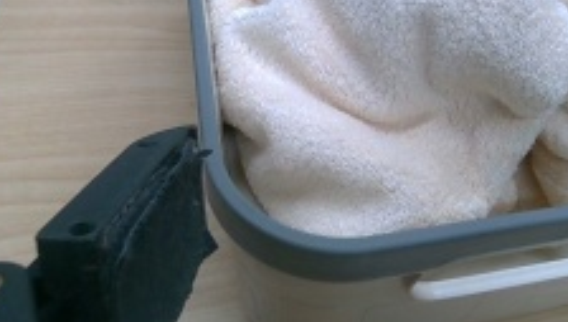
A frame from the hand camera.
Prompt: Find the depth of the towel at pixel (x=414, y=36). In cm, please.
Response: 18.8 centimetres

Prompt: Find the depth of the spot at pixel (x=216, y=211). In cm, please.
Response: 15.3 centimetres

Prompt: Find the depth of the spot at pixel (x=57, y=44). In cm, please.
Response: 31.4 centimetres

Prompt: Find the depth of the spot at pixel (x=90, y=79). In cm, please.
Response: 29.7 centimetres

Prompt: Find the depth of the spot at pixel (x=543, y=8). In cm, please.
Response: 16.3 centimetres

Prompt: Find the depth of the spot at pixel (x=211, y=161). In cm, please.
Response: 15.3 centimetres

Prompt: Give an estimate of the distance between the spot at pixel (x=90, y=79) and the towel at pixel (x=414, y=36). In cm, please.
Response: 18.3 centimetres

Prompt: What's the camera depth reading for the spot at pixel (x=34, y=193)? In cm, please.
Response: 25.1 centimetres

